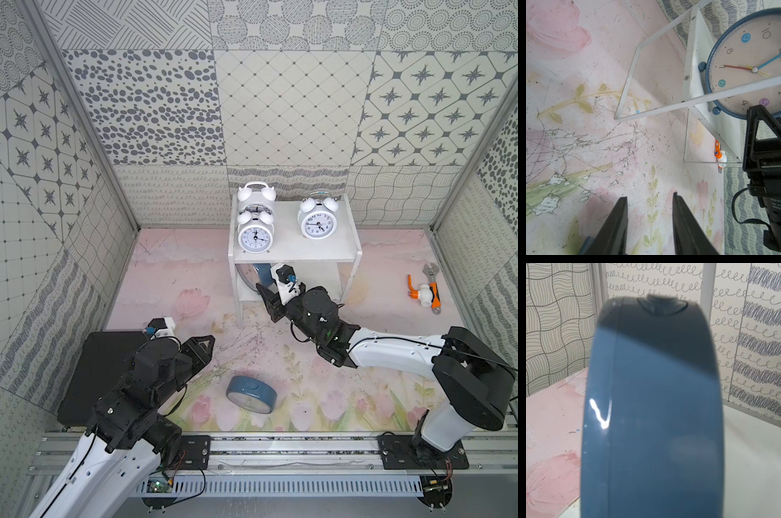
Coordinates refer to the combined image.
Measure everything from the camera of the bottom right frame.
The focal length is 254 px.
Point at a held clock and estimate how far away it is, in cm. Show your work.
Position in the image: (656, 436)
Edges: (581, 449), (723, 452)
Span in pixels = √((723 - 581)² + (452 - 449)²) = 142 px
Real span ≈ 3.7 cm
Depth = focal length × real span / span in pixels = 254 × 3.7 / 142 = 6.6 cm
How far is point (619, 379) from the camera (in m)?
0.070
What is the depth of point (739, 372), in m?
0.528
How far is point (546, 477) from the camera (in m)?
0.393
